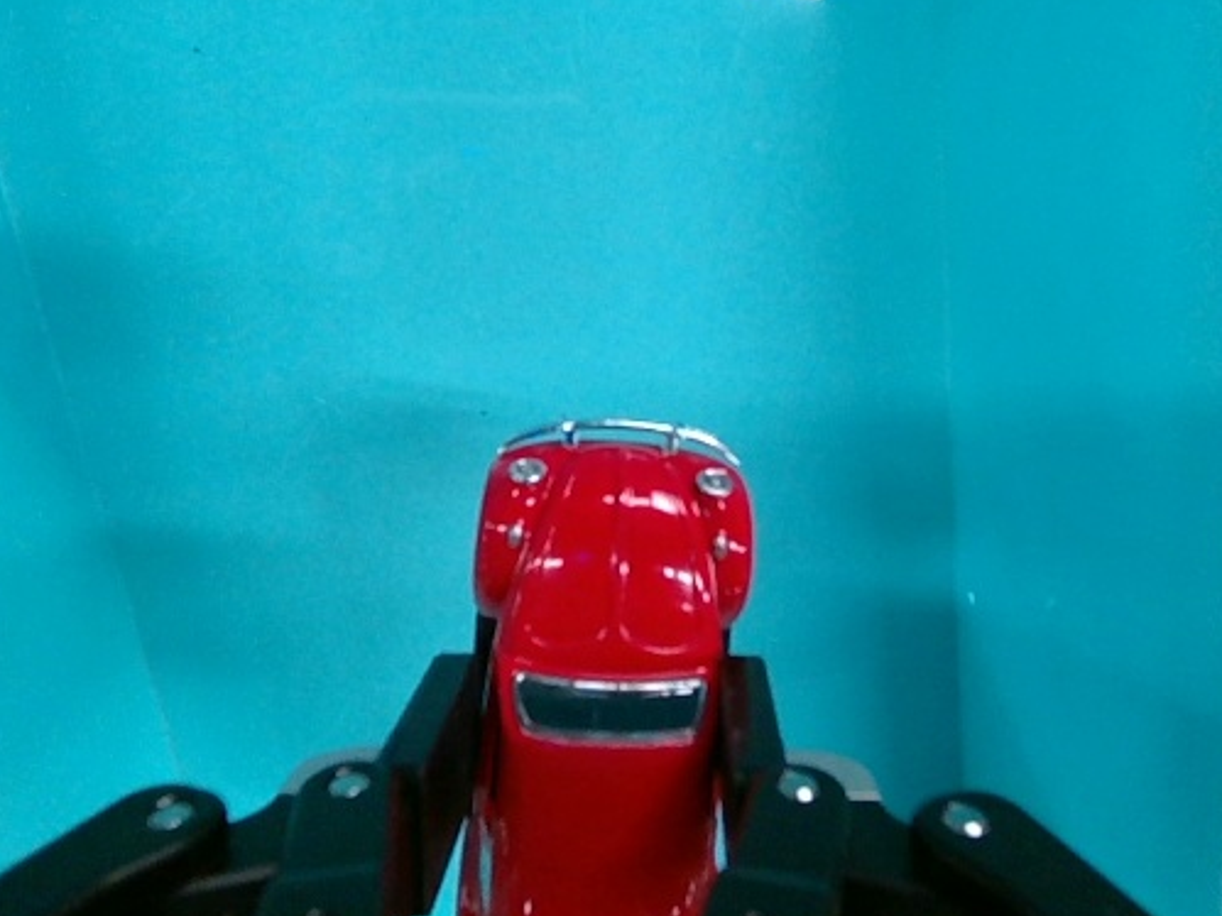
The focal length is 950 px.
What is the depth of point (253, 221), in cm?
21.8
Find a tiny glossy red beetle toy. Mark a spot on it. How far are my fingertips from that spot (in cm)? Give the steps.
Where the fingertips would meet: at (602, 711), depth ~ 16.4 cm
Tiny glossy red beetle toy: at (613, 564), depth ~ 14.1 cm
Ahead = object depth - fingertip depth = 14.1 - 16.4 = -2.3 cm
Right of the fingertips ~ 0.3 cm
Down from the fingertips ~ -3.0 cm
Distance = sqrt(ahead**2 + right**2 + down**2) = sqrt((-2.3)**2 + 0.3**2 + (-3.0)**2) = 3.8 cm
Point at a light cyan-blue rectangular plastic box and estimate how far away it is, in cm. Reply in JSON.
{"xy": [346, 131], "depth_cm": 21.7}
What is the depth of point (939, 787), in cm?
29.8
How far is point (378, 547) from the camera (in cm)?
24.4
